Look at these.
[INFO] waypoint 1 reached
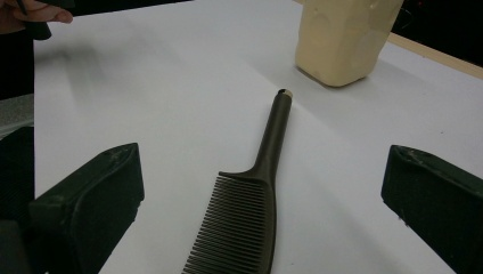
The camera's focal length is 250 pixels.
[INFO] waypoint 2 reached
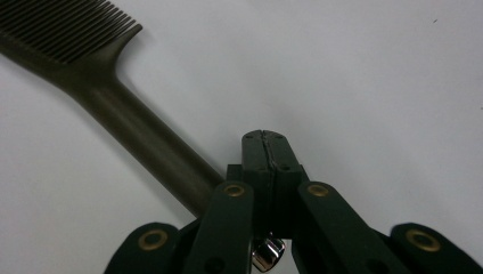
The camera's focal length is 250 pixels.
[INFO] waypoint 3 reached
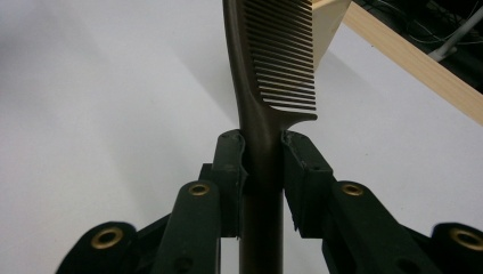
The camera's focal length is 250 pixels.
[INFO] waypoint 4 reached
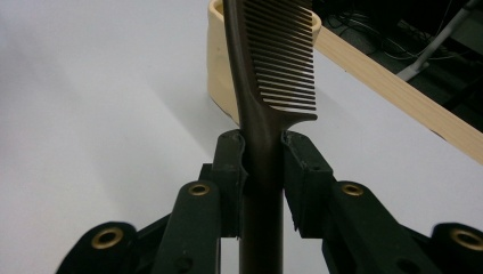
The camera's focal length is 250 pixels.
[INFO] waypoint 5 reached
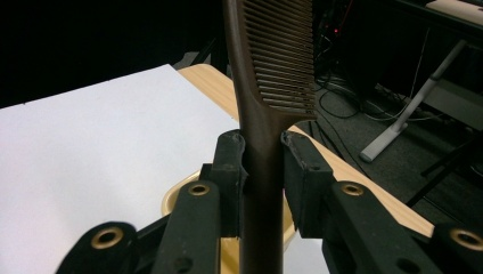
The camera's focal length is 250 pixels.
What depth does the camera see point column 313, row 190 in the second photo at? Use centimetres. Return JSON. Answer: {"result_cm": 7}
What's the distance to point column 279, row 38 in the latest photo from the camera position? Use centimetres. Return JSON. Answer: {"result_cm": 12}
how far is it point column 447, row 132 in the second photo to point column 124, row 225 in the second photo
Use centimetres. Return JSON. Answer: {"result_cm": 17}
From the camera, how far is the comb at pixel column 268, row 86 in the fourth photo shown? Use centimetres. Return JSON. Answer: {"result_cm": 11}
